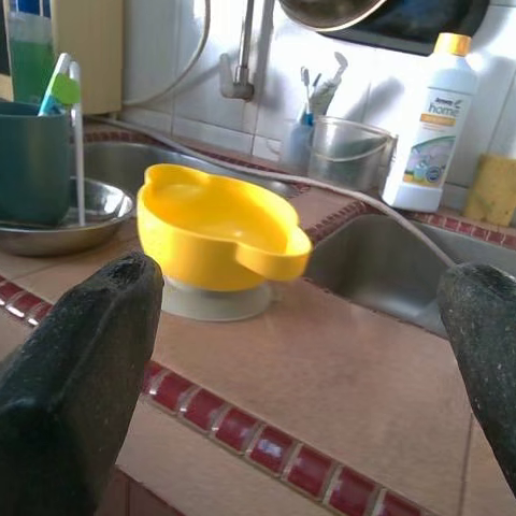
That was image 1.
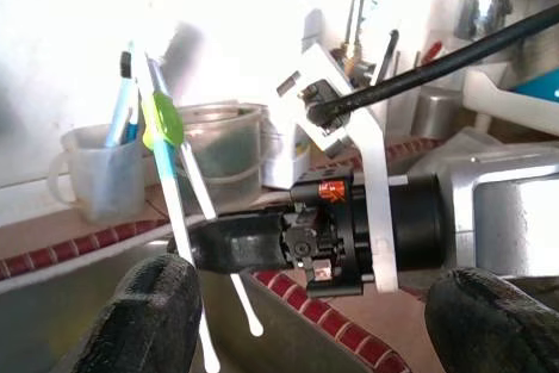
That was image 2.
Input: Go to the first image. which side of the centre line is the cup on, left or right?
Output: Left.
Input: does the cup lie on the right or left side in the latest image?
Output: Left.
